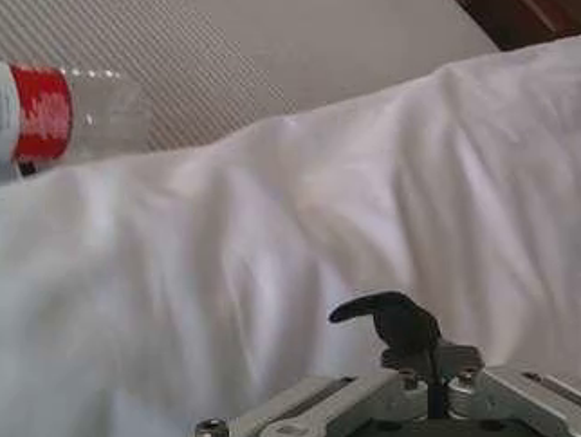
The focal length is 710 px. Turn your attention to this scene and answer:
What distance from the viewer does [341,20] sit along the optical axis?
100.2 cm

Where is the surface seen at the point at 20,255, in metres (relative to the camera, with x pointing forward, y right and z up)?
(0.238, -0.084, -0.011)

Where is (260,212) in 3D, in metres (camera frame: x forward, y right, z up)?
(0.324, -0.012, 0.003)

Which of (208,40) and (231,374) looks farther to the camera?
(208,40)

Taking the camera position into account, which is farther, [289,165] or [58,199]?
[289,165]

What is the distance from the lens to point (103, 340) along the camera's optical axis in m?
0.230

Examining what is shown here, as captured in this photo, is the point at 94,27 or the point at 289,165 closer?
the point at 289,165

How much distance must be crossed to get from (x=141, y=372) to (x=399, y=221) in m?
0.190

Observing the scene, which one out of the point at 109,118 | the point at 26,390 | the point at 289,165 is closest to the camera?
the point at 26,390

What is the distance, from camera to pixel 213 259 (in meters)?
0.284

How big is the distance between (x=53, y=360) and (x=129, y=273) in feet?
0.155

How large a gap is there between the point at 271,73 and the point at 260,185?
46.3cm

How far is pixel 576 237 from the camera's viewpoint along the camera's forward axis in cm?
52.3

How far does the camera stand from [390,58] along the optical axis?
3.354 feet

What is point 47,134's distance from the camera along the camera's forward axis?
0.465 metres

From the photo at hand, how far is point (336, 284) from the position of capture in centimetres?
31.1

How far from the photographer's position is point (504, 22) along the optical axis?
2.893 meters

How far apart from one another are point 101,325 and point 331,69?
0.695 m

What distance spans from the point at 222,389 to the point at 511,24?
2.919m

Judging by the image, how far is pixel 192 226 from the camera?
293 mm

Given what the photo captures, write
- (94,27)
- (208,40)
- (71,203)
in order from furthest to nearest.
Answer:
(208,40) → (94,27) → (71,203)

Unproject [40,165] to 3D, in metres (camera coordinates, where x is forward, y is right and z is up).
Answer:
(0.475, -0.157, 0.034)

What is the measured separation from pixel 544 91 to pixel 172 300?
2.187 feet
